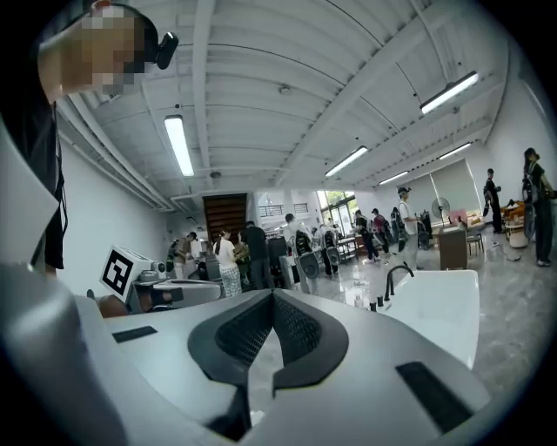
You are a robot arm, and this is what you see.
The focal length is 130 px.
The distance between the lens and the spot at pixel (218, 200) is 11.7 ft.
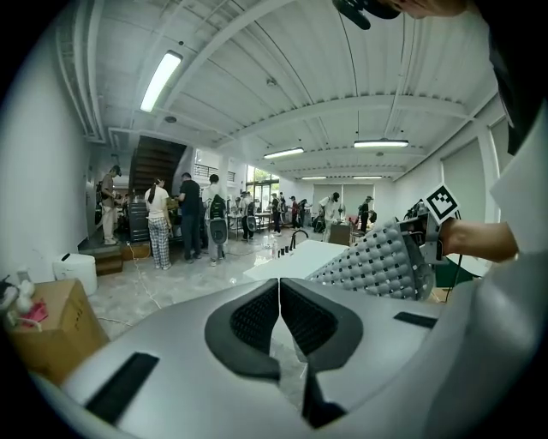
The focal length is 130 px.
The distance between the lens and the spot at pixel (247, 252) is 9.7 ft.
